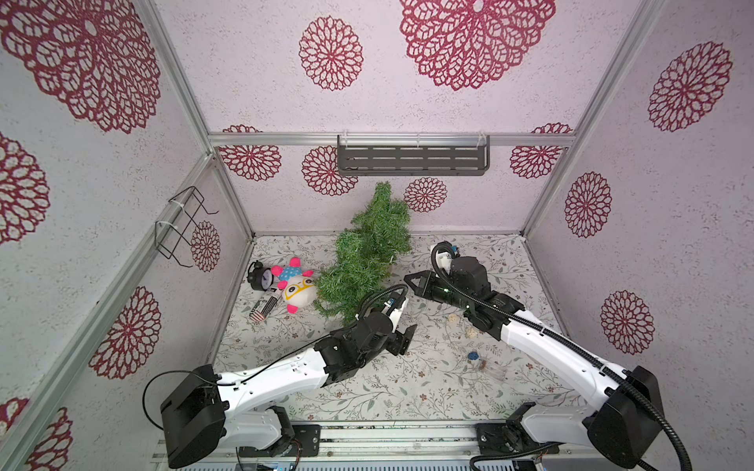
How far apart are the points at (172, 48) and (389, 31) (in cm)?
56.6
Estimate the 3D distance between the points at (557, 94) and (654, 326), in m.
0.69
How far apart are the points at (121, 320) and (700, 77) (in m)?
1.34
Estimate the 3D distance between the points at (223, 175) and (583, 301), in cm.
128.8
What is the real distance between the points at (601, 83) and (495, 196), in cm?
44.3
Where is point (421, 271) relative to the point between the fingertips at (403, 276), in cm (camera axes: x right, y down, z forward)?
4.2, -1.3, -5.0
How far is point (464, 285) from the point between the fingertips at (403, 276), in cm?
20.1
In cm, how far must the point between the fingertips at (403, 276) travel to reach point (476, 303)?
22.1
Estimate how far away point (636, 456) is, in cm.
40.7
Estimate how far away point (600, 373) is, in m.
0.44
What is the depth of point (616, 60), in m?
0.78
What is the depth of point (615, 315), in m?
0.83
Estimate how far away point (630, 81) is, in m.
0.78
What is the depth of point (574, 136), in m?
0.94
